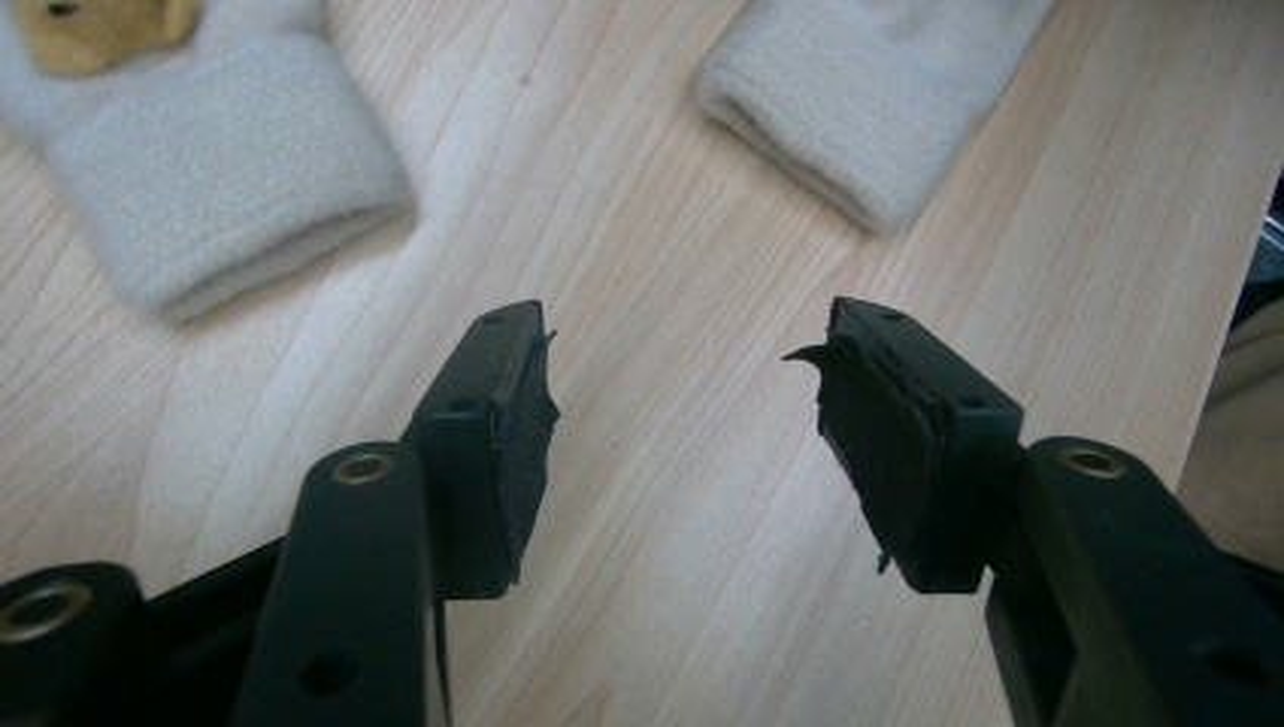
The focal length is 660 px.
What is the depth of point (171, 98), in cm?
16.2
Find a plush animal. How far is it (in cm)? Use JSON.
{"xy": [86, 34], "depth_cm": 16.0}
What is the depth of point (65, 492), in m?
0.15
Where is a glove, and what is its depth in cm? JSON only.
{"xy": [216, 146], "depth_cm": 16.0}
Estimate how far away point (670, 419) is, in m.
0.18
